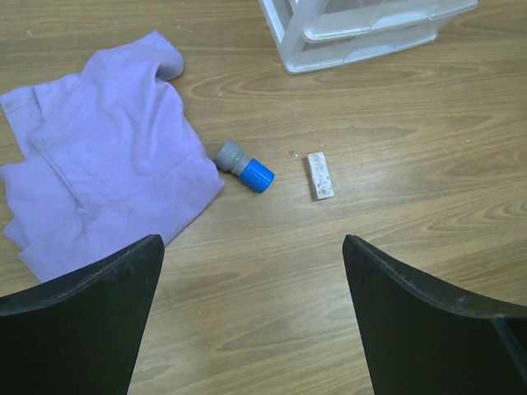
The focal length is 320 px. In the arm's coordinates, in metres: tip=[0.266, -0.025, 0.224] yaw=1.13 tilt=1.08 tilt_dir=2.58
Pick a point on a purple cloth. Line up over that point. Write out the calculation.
Purple cloth: pixel (100, 181)
Where the gripper would land: (218, 255)
Error right in the image ≈ -0.116 m
Error up in the image ≈ 0.068 m
Image right, in the arm's axes = (cos(yaw), sin(yaw)) = (cos(1.13), sin(1.13)) = (0.427, 0.904)
Image up, in the arm's axes = (-sin(yaw), cos(yaw)) = (-0.904, 0.427)
Move = error right × image right + error up × image up = -0.116 × (0.427, 0.904) + 0.068 × (-0.904, 0.427) = (-0.111, -0.076) m
Target = tip + move = (0.266, -0.025) + (-0.111, -0.076) = (0.155, -0.101) m
Length of the move = √((-0.111)² + (-0.076)²) = 0.135 m
Lined up already (within 0.02 m)? 0.135 ≥ 0.02, so no
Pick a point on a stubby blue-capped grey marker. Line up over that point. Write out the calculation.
Stubby blue-capped grey marker: pixel (245, 167)
Where the gripper would land: (218, 255)
Error right in the image ≈ 0.024 m
Error up in the image ≈ 0.091 m
Image right, in the arm's axes = (cos(yaw), sin(yaw)) = (cos(1.13), sin(1.13)) = (0.427, 0.904)
Image up, in the arm's axes = (-sin(yaw), cos(yaw)) = (-0.904, 0.427)
Move = error right × image right + error up × image up = 0.024 × (0.427, 0.904) + 0.091 × (-0.904, 0.427) = (-0.072, 0.061) m
Target = tip + move = (0.266, -0.025) + (-0.072, 0.061) = (0.194, 0.036) m
Length of the move = √((-0.072)² + 0.061²) = 0.094 m
Lined up already (within 0.02 m)? 0.094 ≥ 0.02, so no
